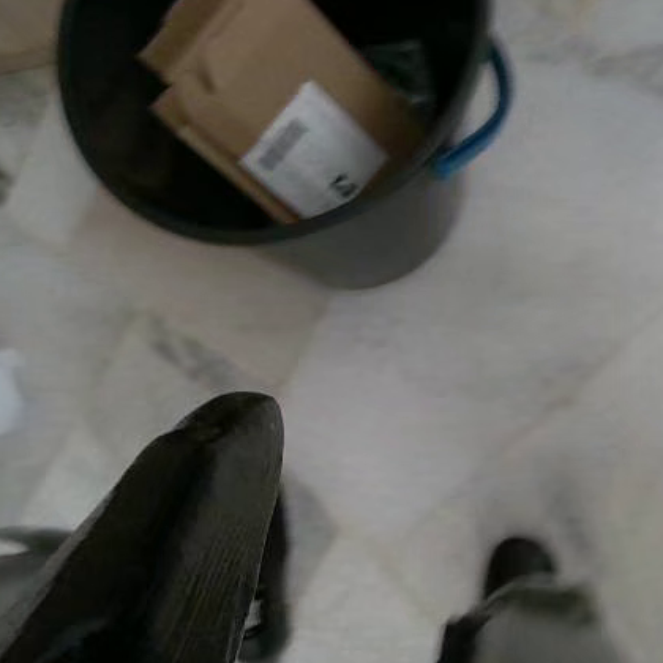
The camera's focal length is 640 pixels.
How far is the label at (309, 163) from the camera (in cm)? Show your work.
Physical size ≈ 9.4 cm
Endpoints: (278, 198), (350, 117)
Size in pixels = √((350 − 278)² + (198 − 117)²) = 108 px
Depth = focal length × physical size ÷ size in pixels = 640 × 9.4 ÷ 108 = 55.7 cm
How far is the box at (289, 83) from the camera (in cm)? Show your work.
Physical size ≈ 15.0 cm
Endpoints: (210, 163), (340, 34)
Size in pixels = √((340 − 210)² + (163 − 34)²) = 183 px
Depth = focal length × physical size ÷ size in pixels = 640 × 15.0 ÷ 183 = 52.5 cm
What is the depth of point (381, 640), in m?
0.634
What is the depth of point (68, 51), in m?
0.427
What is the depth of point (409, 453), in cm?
64.2
